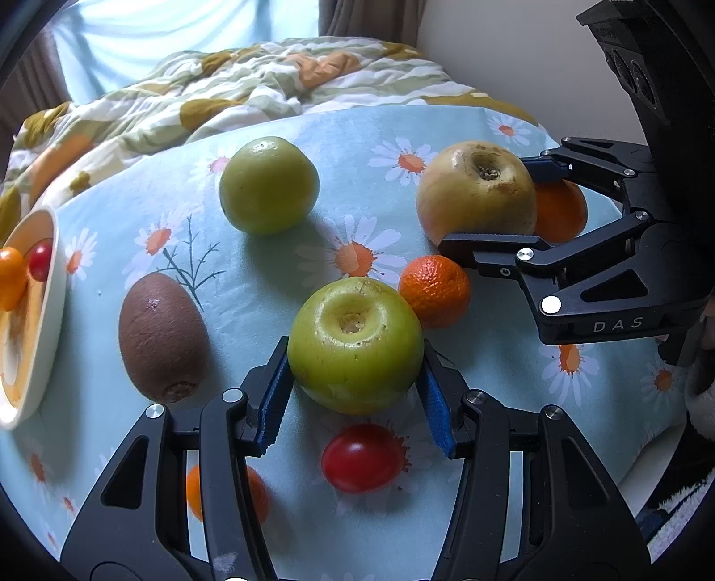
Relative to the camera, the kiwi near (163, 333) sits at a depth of 9.3cm.
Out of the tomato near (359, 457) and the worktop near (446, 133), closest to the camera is the tomato.
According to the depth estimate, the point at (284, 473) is 10.1cm from the camera.
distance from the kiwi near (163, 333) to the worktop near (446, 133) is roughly 26.2cm
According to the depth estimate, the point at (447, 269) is 12.2cm from the camera.
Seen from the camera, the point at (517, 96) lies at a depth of 61.1cm.
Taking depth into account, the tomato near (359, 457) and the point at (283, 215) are 11.7cm apart.
